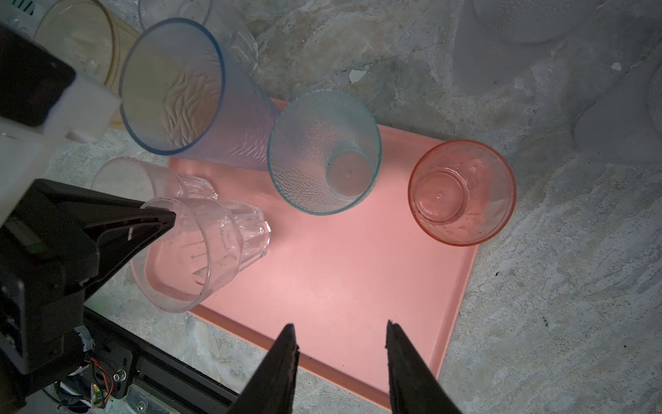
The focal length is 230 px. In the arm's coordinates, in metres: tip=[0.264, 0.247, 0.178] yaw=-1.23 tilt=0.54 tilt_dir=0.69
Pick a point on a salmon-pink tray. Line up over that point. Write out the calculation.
Salmon-pink tray: at (352, 269)
Going straight down, the gripper lands at: (367, 259)
Error right in the picture ≈ -0.017 m
Error up in the picture ≈ -0.011 m
Picture right, in the arm's axes = (cos(yaw), sin(yaw)) = (cos(-1.23), sin(-1.23)) = (0.334, -0.942)
Picture up, in the arm's axes = (-sin(yaw), cos(yaw)) = (0.942, 0.334)
Move = error right × picture right + error up × picture up = -0.017 × (0.334, -0.942) + (-0.011) × (0.942, 0.334) = (-0.016, 0.012) m
Target = tip + move = (0.264, 0.247) + (-0.016, 0.012) = (0.248, 0.259) m
Length of the move = √((-0.016)² + 0.012²) = 0.02000 m
Lined up before the move (within 0.02 m)? 0.02000 ≥ 0.02, so no
